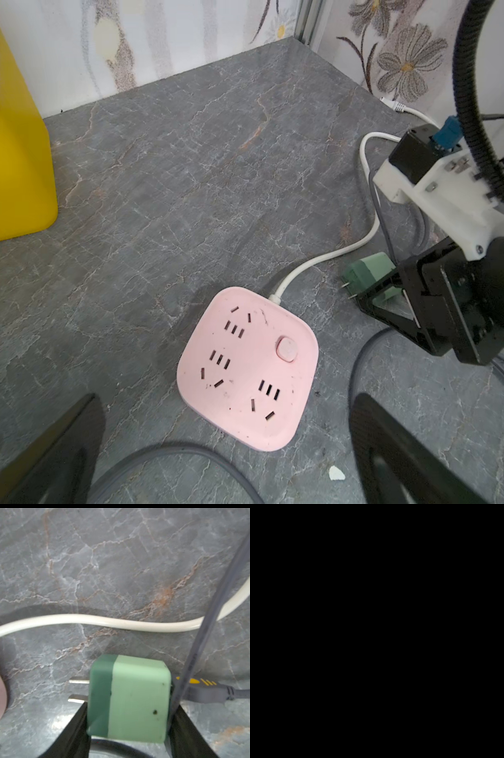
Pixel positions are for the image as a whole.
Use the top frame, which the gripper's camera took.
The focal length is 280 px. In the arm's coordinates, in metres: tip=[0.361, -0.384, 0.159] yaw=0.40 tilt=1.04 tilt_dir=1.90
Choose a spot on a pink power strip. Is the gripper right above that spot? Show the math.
Pink power strip: at (250, 367)
Going straight down, the gripper lands at: (202, 427)
Error right in the image ≈ 0.034 m
Error up in the image ≈ 0.036 m
Image right, in the arm's axes = (cos(yaw), sin(yaw)) = (cos(0.40), sin(0.40)) = (0.921, 0.389)
Image up, in the arm's axes = (-sin(yaw), cos(yaw)) = (-0.389, 0.921)
Move = error right × image right + error up × image up = 0.034 × (0.921, 0.389) + 0.036 × (-0.389, 0.921) = (0.017, 0.046) m
Target = tip + move = (0.361, -0.384) + (0.017, 0.046) = (0.378, -0.338) m
Distance to move = √(0.017² + 0.046²) = 0.049 m
Lined up (within 0.02 m)? 0.049 ≥ 0.02, so no
